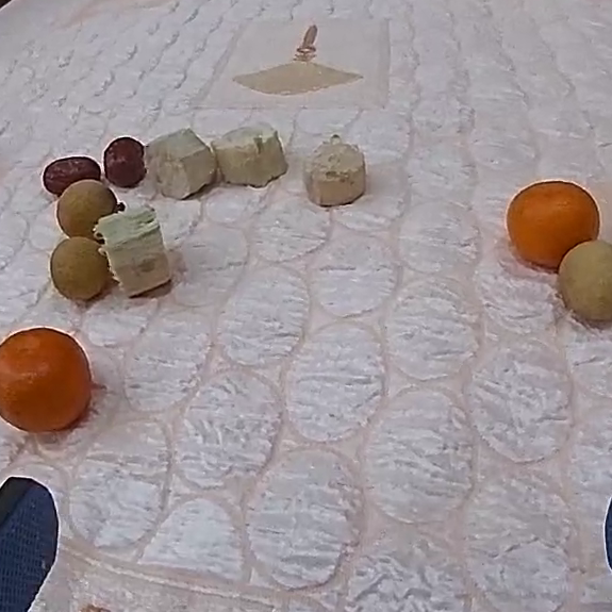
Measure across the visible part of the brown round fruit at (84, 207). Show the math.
Actual size ≈ 2.7 cm
Edge pixels: (63, 232), (106, 184)
Size in the image = √((106 - 63)² + (232 - 184)²) = 64 px
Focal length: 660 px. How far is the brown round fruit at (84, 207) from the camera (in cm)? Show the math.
Depth = focal length · actual size / size in the image = 660 · 2.7 / 64 = 27.8 cm
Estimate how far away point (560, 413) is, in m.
0.175
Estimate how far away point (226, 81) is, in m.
0.369
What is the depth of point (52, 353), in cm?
18.7
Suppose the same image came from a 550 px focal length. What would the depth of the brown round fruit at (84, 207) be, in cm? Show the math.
Depth = focal length · actual size / size in the image = 550 · 2.7 / 64 = 23.2 cm
